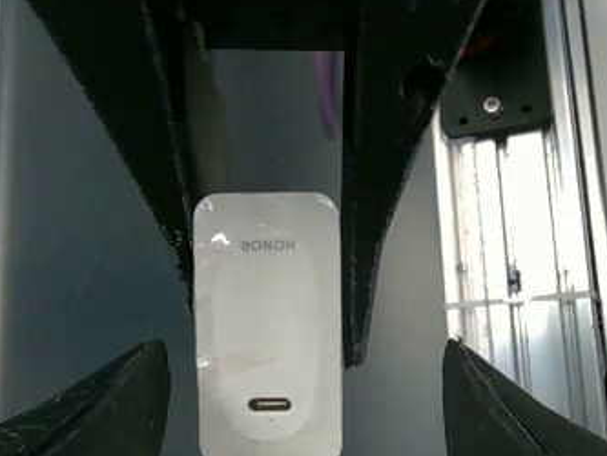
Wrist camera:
**The surface at (28,389) and the surface at (447,285): distance, in m?**
0.365

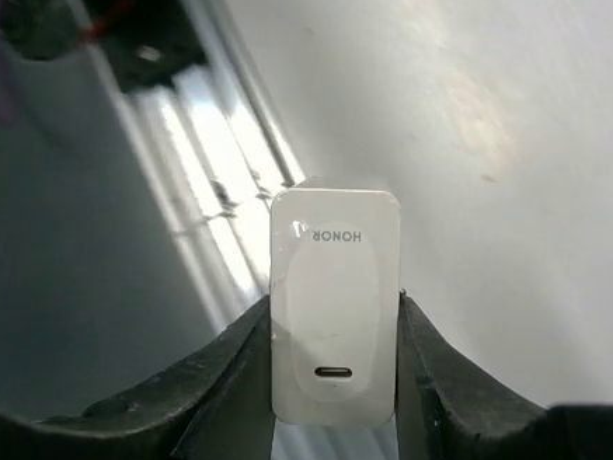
**The surface at (159,176) and the surface at (125,269): distance, in m?**
0.072

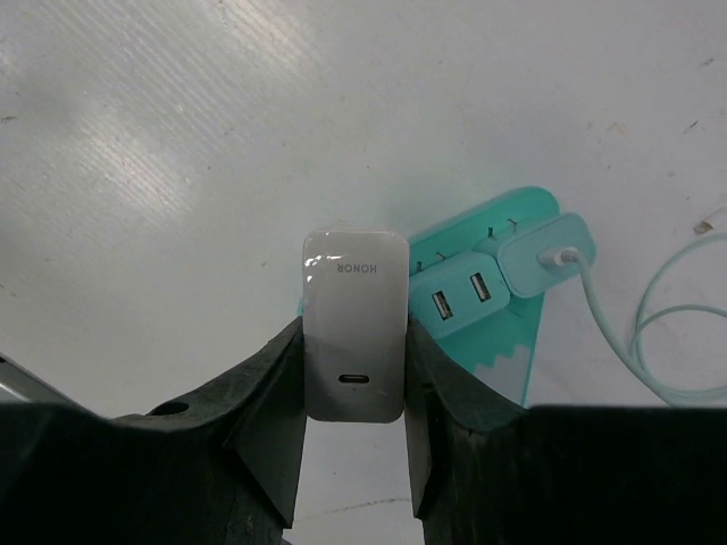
**The surface at (523,95) and the surface at (18,358): distance, in m?**
0.324

